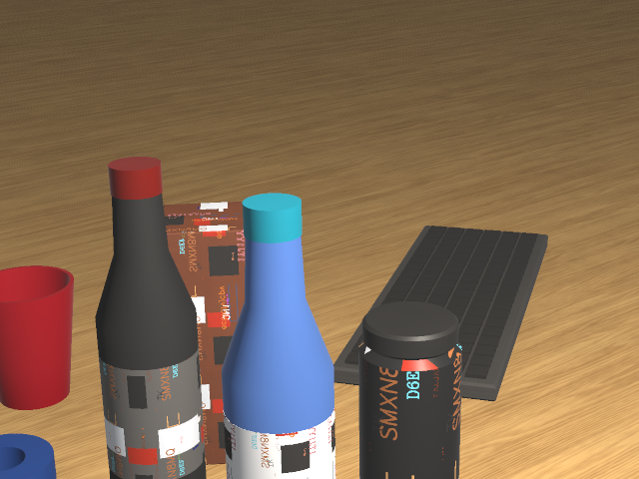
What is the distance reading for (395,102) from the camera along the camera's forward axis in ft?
6.033

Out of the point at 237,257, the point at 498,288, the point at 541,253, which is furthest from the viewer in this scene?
the point at 541,253

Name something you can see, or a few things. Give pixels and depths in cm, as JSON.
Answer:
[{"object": "cup", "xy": [27, 332], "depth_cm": 83.1}, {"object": "bottle", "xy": [277, 357], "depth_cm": 57.7}, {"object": "keyboard", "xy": [472, 290], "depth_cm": 102.4}]

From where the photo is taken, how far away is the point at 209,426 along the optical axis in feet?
2.524

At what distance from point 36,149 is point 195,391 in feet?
3.265

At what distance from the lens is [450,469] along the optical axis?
0.694 m

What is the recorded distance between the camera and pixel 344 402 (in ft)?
2.828

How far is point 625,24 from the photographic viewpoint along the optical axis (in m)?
2.543

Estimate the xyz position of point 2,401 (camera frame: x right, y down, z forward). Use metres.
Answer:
(-0.242, 0.124, 0.867)

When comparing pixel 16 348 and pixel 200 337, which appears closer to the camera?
pixel 200 337

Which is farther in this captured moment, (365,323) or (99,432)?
(99,432)

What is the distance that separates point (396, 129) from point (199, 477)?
103.1 centimetres

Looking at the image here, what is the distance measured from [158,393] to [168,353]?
2.5 centimetres

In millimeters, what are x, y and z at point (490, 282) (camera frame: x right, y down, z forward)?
(157, 40, 1041)

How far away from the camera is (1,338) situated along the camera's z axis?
2.736 ft

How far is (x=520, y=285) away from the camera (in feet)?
3.415

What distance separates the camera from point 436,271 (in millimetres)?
1073

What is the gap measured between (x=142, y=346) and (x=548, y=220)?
70.9cm
